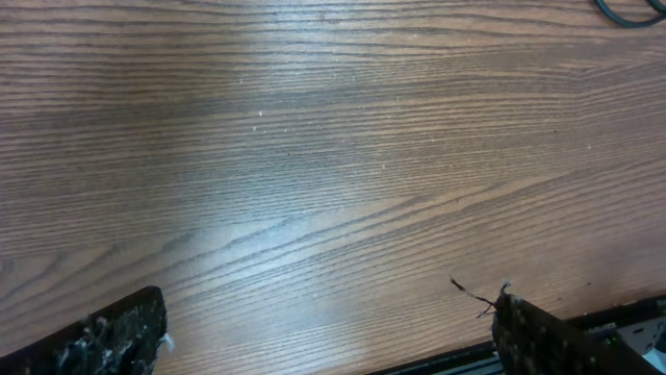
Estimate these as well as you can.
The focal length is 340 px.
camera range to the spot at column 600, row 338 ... 39 cm
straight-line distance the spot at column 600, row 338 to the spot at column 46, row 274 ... 55 cm
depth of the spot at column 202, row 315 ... 27 cm
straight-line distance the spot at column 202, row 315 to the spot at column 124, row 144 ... 15 cm
